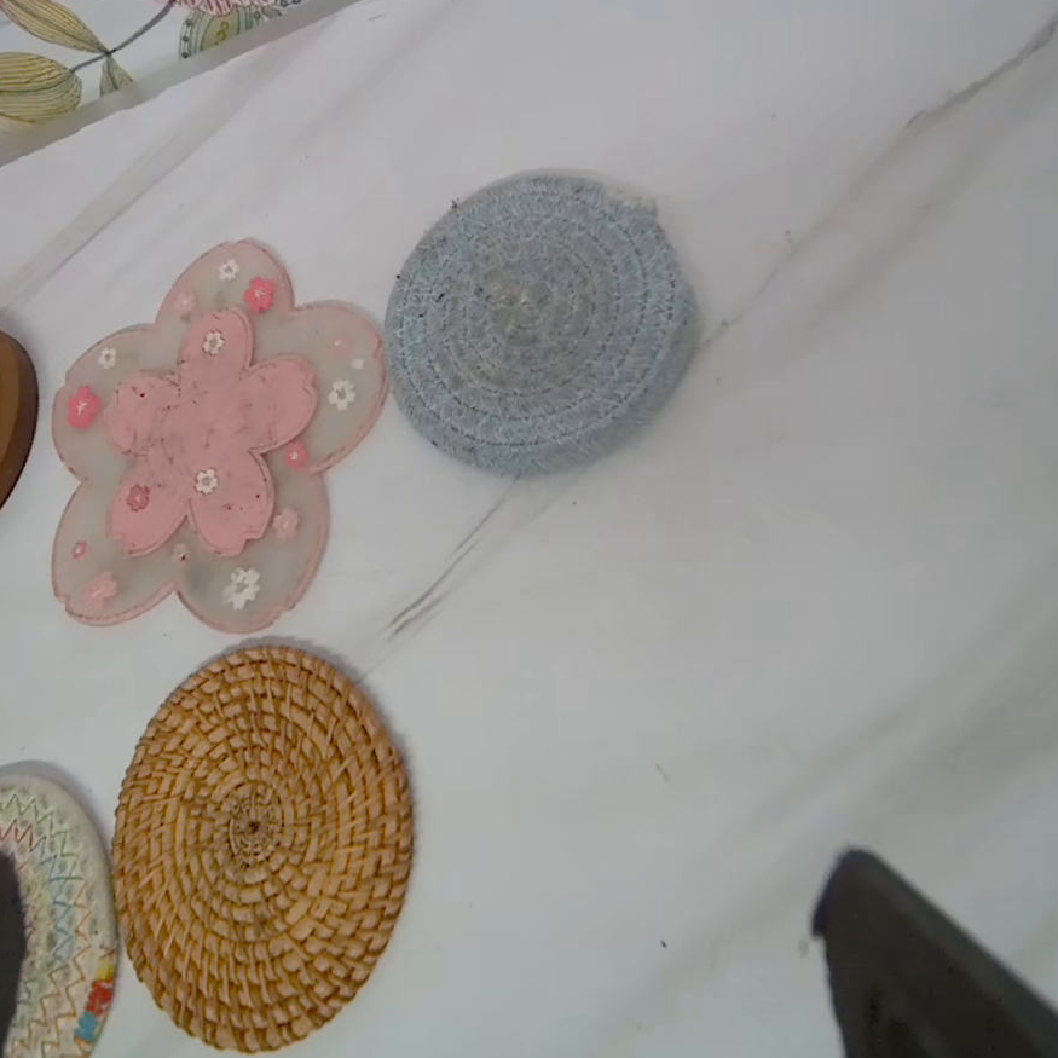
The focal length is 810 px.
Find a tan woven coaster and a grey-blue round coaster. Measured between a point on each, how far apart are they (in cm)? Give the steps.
Tan woven coaster: at (261, 834), depth: about 25.4 cm
Grey-blue round coaster: at (543, 327), depth: about 27.3 cm
Gap across the image: about 17.6 cm
Depth gap = 27.3 - 25.4 = 1.9 cm
Straight-line distance = sqrt(gap across the image^2 + depth gap^2) = sqrt(17.6^2 + 1.9^2) = 17.7 cm
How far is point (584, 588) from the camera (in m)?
0.245
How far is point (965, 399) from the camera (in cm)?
22.3
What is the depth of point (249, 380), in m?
0.318
